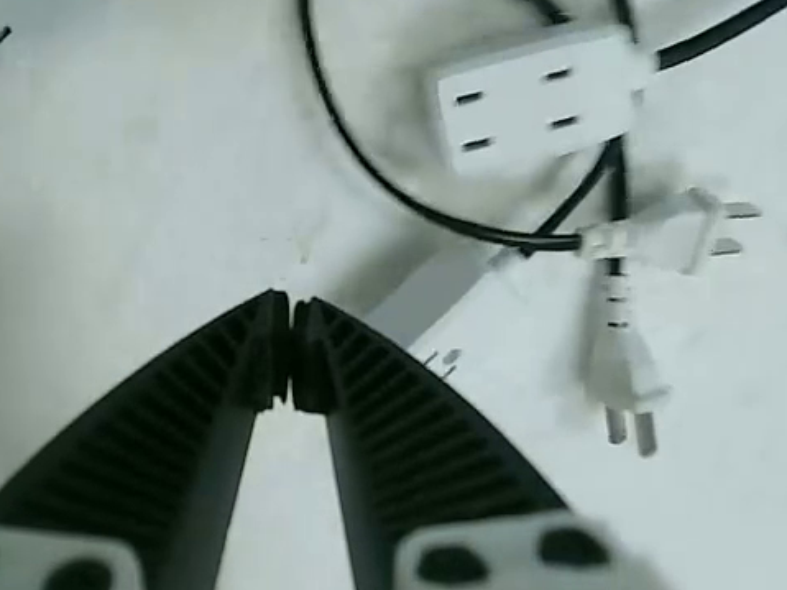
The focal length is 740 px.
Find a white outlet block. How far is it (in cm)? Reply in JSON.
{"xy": [543, 101], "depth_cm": 18.3}
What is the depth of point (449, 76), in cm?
18.1
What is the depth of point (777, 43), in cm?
20.3
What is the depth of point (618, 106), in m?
0.185
